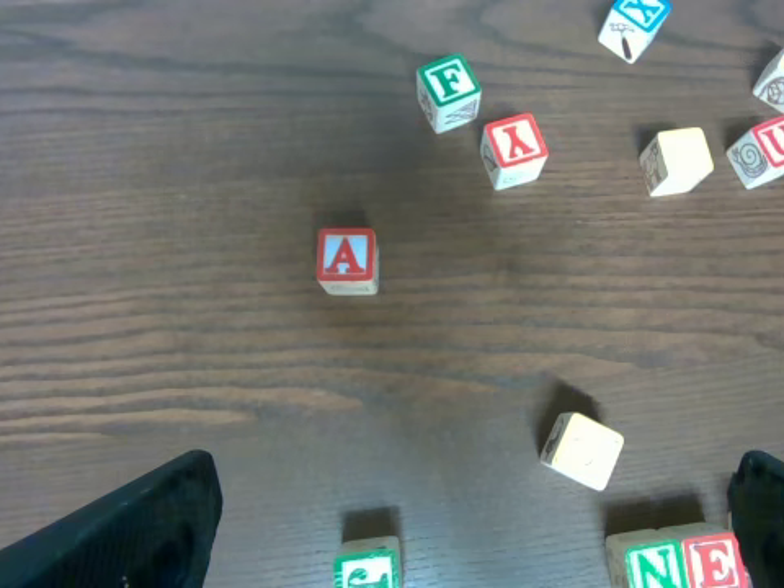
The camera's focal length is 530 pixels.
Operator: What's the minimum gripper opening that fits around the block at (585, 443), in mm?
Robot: Approx. 35 millimeters
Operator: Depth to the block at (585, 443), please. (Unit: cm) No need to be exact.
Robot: Approx. 27 centimeters
